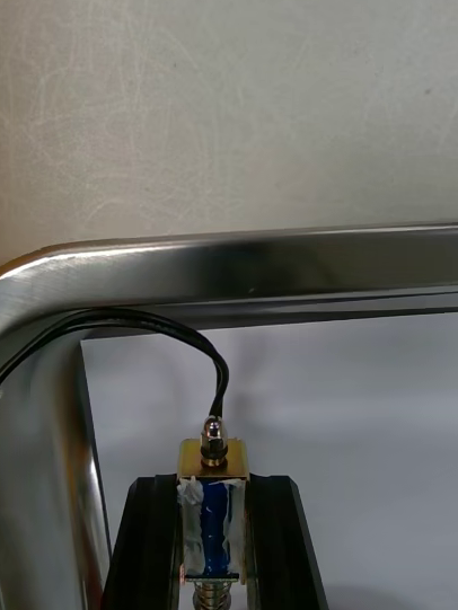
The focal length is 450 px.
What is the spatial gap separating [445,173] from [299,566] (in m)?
0.092

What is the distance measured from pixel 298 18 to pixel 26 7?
0.061m

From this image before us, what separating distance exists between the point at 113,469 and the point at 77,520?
0.016 metres

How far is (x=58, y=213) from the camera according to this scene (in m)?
0.105

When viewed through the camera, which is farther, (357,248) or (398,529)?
(398,529)

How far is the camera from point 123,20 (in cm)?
9.5

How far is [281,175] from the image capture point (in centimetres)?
10.6

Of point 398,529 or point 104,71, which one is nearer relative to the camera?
point 104,71

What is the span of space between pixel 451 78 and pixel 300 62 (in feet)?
0.119

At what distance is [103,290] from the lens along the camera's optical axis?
7.9cm

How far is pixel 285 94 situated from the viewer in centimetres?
10.1

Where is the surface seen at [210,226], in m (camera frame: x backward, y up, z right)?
(-0.108, 0.019, -0.005)

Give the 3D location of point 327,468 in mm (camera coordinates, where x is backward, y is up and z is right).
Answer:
(-124, -45, 27)

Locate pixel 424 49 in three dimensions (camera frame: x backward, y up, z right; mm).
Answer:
(-100, 60, 46)

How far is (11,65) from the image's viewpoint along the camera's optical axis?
96 millimetres

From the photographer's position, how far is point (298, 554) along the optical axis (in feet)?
0.266

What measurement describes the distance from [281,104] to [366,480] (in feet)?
0.334

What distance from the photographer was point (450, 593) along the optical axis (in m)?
0.137

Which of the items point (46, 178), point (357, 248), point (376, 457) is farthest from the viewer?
point (376, 457)

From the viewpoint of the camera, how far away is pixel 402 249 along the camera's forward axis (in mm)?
79

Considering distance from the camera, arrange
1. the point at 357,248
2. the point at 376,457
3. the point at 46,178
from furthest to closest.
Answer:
1. the point at 376,457
2. the point at 46,178
3. the point at 357,248

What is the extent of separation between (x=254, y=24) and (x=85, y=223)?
0.061 m

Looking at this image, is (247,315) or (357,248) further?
(247,315)
